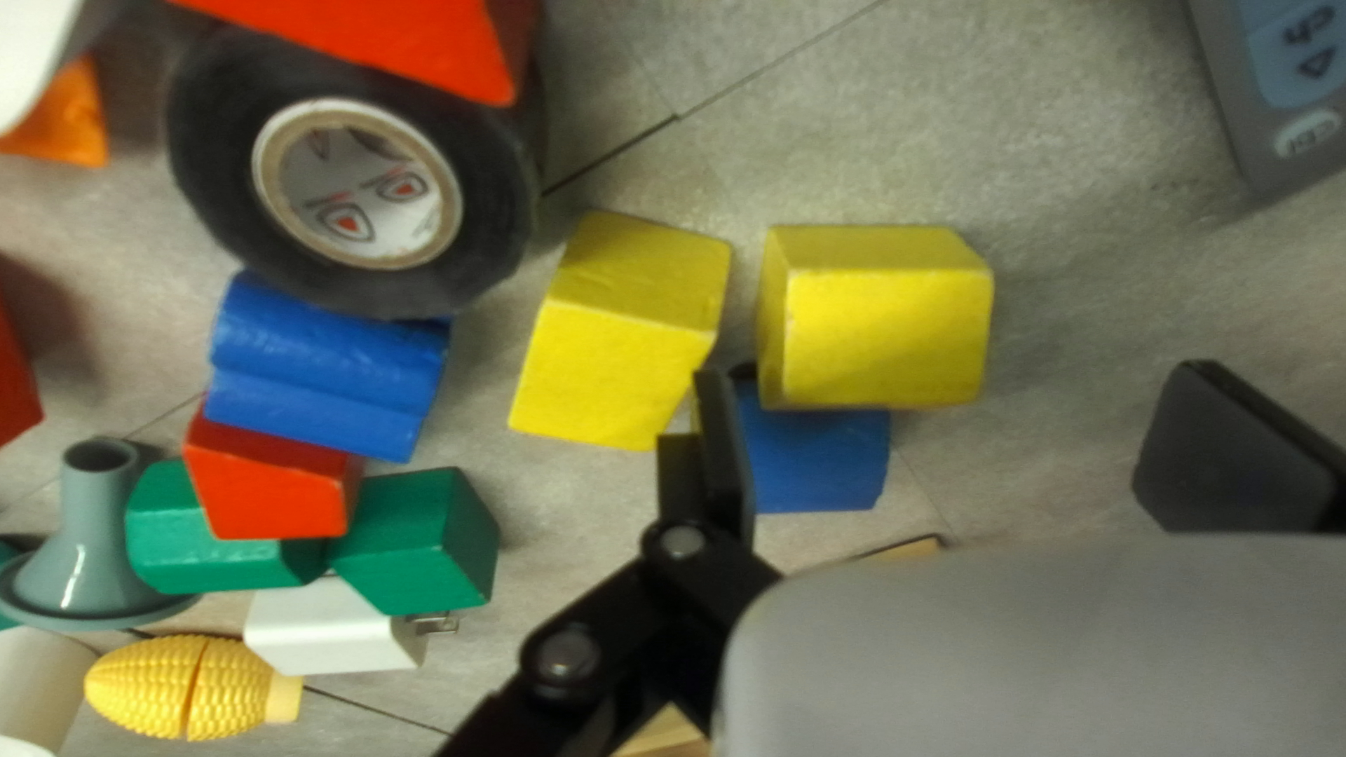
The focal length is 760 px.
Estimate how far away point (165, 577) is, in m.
0.20
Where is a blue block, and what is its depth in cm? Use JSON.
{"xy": [324, 382], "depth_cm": 14.4}
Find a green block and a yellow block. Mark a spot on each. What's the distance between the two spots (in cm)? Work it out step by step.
Green block: pixel (413, 556), depth: about 21.4 cm
Yellow block: pixel (628, 319), depth: about 13.9 cm
Offset in the image plane: about 8.9 cm
Depth offset = 21.4 - 13.9 = 7.5 cm
Total distance = sqrt(offset in the image plane^2 + depth offset^2) = sqrt(8.9^2 + 7.5^2) = 11.6 cm
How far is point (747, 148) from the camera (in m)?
0.15
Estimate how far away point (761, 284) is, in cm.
17.0
